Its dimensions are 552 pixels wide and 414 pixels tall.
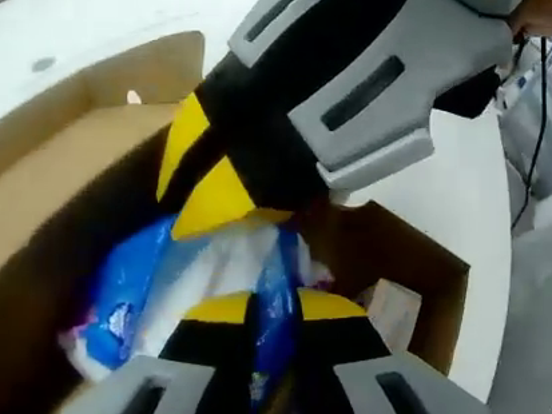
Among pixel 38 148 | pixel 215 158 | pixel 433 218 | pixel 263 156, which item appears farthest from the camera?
pixel 433 218

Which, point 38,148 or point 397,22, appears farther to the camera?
point 38,148

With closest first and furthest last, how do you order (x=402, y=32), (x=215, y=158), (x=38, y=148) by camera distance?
(x=402, y=32) → (x=215, y=158) → (x=38, y=148)

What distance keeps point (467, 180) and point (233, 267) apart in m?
0.303

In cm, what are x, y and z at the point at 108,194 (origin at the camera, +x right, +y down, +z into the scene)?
(-6.8, -0.3, 10.1)

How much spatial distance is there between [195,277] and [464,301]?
0.379 ft

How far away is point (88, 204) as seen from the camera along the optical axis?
0.093 meters

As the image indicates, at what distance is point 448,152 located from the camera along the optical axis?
305 millimetres

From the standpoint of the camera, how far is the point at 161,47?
0.431ft

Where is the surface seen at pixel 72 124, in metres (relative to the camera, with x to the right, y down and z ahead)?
(-0.171, -0.062, 0.185)

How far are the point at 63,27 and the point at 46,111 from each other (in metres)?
0.283

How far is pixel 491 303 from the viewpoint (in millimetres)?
198

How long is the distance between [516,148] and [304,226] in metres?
1.496

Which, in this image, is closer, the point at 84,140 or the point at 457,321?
the point at 457,321

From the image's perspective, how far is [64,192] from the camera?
85 millimetres

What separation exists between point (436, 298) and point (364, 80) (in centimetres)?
11.1

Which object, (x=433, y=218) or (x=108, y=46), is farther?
(x=108, y=46)

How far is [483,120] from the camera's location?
0.399 m

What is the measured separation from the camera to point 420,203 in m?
0.245

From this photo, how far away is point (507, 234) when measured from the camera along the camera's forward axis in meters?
0.253

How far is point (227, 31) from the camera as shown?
0.348 meters

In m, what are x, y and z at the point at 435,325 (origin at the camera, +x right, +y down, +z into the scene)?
(0.071, 0.056, 0.106)

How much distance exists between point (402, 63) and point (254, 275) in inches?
3.72
